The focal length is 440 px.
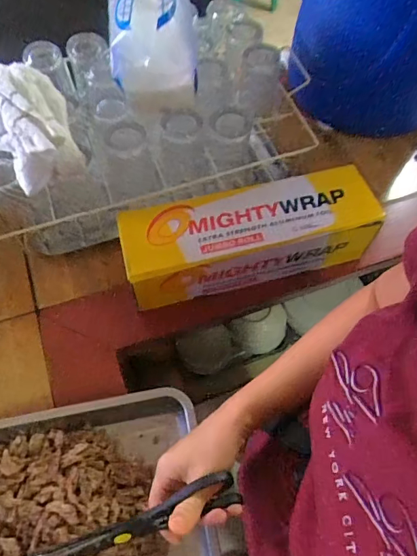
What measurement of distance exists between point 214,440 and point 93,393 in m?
0.247

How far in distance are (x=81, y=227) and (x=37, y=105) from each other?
20.3 centimetres

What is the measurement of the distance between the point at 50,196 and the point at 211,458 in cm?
41.3

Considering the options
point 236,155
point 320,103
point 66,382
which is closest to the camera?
point 66,382

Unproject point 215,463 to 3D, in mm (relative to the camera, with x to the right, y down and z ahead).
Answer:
(7, 180, 423)

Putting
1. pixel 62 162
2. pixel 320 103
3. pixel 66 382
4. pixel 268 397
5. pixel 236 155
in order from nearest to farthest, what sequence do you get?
1. pixel 268 397
2. pixel 62 162
3. pixel 66 382
4. pixel 236 155
5. pixel 320 103

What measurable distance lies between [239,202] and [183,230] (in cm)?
9.5

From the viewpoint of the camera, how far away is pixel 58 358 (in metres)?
0.628

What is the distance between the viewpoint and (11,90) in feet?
1.749

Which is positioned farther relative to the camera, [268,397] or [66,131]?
[66,131]

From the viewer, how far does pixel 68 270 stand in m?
0.672

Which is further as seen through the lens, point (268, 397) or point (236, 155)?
point (236, 155)

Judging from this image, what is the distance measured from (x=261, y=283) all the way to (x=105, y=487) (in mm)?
352

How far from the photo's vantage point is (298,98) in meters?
0.765

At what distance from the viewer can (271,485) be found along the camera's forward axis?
1.519 ft

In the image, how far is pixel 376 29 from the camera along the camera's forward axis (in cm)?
65.9

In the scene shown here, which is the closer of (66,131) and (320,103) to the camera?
(66,131)

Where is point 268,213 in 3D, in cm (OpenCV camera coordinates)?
(8.3, -8.9, 60.1)

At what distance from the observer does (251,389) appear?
448 mm

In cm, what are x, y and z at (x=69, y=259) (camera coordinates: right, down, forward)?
(-21.5, -2.8, 67.8)

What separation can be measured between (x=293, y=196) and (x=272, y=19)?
88.37 inches

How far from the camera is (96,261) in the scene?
0.681 metres

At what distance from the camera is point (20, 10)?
49.83 inches
